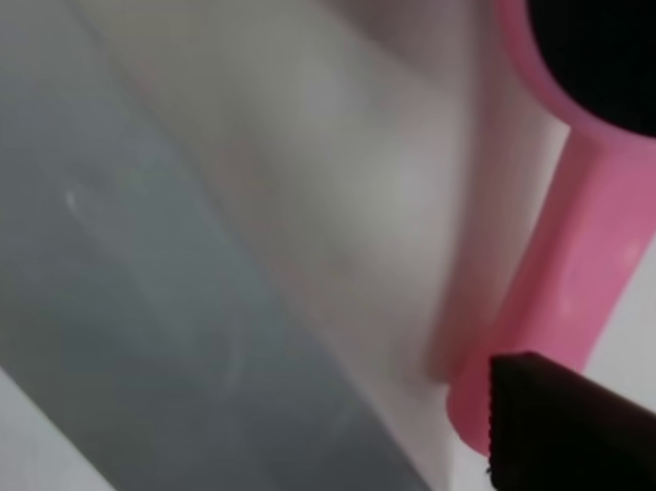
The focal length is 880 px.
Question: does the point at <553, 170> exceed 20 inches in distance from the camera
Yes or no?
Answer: No.

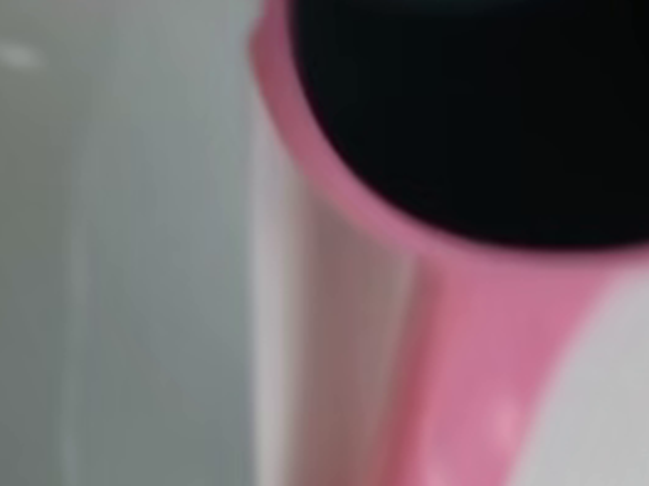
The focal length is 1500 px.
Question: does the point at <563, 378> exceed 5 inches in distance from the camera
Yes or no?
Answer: Yes.

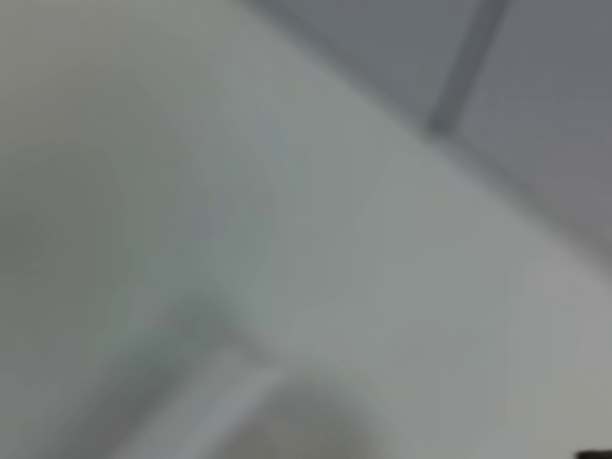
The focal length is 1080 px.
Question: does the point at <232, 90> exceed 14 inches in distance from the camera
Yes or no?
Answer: Yes.

